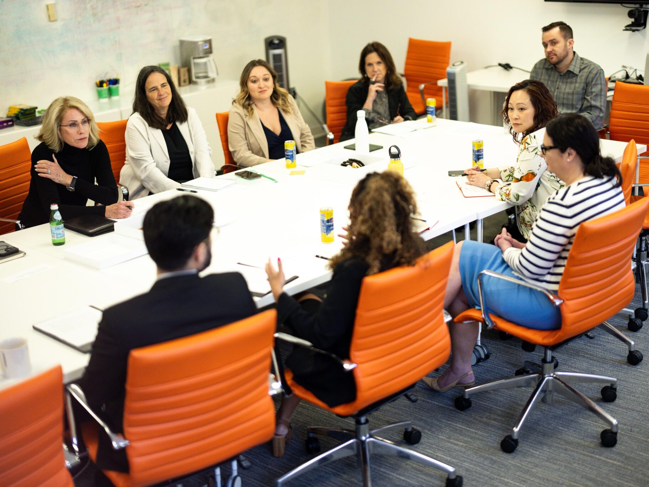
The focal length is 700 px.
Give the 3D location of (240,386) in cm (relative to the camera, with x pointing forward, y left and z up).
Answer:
(193, 23, -40)

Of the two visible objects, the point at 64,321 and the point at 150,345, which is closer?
the point at 150,345

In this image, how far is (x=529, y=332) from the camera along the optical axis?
2650 millimetres

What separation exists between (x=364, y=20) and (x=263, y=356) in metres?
5.99

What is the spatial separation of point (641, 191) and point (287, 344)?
2.40 metres

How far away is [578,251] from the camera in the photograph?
7.85 feet

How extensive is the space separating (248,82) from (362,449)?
8.66 ft

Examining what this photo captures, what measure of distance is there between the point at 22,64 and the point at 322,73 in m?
3.25

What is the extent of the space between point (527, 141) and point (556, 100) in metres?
2.02

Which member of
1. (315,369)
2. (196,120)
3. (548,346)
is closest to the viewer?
(315,369)

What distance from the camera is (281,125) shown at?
4.56m

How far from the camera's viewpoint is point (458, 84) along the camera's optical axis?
587 centimetres

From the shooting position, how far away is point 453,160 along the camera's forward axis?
13.0 feet

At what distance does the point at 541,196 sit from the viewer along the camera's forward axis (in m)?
3.27

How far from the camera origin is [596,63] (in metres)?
5.42

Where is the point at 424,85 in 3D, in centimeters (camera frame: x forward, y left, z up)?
(629, -90, 143)

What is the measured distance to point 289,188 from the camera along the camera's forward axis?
3.68 m

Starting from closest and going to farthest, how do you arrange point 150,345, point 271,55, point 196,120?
point 150,345
point 196,120
point 271,55

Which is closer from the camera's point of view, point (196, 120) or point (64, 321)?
point (64, 321)

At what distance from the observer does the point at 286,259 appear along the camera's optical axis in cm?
277

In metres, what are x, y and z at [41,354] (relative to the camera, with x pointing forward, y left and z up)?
(2.15, 0.87, -0.34)

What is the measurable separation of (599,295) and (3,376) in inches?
80.8

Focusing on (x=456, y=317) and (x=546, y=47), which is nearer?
(x=456, y=317)
